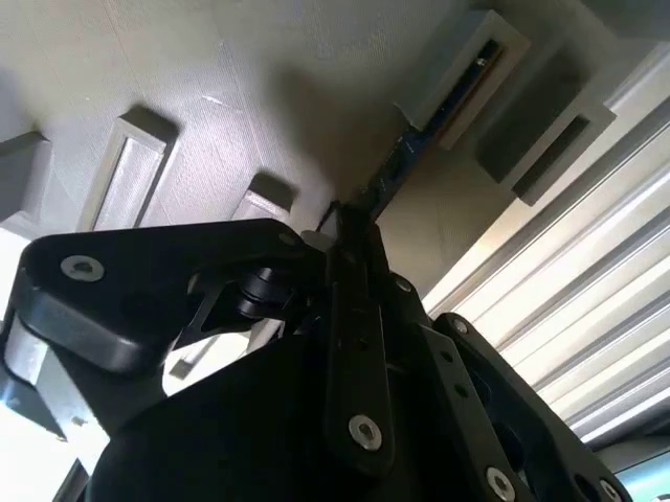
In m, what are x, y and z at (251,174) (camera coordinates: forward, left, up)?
(0.152, 0.030, 0.028)

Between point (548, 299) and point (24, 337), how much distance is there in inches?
7.74

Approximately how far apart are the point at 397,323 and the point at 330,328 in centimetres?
3.0

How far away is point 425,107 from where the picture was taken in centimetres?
12.9

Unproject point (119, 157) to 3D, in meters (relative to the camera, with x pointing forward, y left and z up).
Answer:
(0.142, 0.074, 0.032)

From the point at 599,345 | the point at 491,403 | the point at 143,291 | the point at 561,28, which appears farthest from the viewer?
the point at 599,345

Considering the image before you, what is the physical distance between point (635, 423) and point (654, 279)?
105 mm

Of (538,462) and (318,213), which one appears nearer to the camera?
(538,462)

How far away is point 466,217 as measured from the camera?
0.161 m

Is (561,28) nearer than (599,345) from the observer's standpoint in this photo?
Yes

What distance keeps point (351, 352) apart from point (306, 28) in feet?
0.335

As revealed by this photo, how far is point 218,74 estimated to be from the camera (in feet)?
0.441

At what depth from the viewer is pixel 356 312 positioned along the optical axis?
9.3 centimetres

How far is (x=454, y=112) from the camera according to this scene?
12.7 centimetres

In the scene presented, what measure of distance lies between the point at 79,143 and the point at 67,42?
0.108 ft

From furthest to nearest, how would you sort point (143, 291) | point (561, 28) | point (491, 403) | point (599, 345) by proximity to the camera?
point (599, 345)
point (561, 28)
point (491, 403)
point (143, 291)

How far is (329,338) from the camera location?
80mm

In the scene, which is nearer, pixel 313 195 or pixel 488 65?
pixel 488 65

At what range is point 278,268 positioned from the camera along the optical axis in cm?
10.5

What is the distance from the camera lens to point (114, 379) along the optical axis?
6.7 cm

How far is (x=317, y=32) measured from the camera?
0.129 meters

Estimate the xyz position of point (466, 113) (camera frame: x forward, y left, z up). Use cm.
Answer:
(12.6, -4.0, 4.2)

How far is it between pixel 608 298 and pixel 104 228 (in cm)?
22.2
